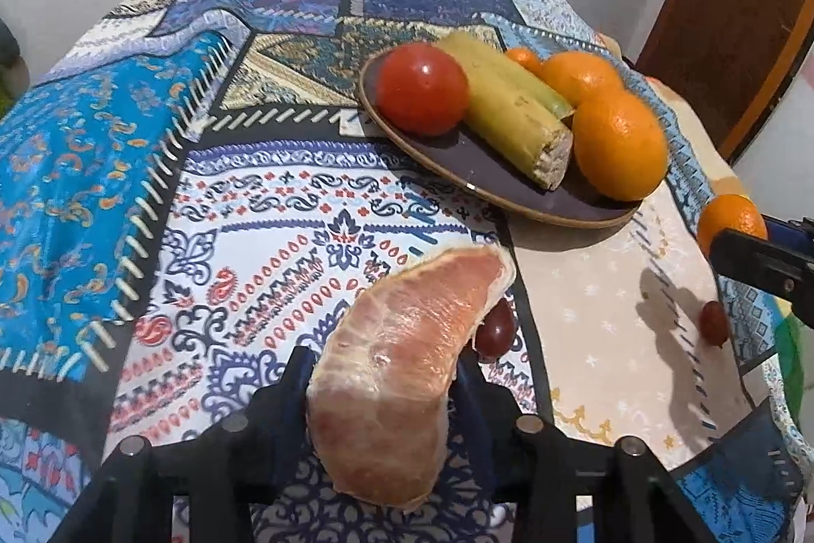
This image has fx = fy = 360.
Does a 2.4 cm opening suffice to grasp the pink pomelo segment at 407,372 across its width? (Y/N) N
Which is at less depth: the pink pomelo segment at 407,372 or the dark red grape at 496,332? pink pomelo segment
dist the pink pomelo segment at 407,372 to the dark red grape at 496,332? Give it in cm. 4.4
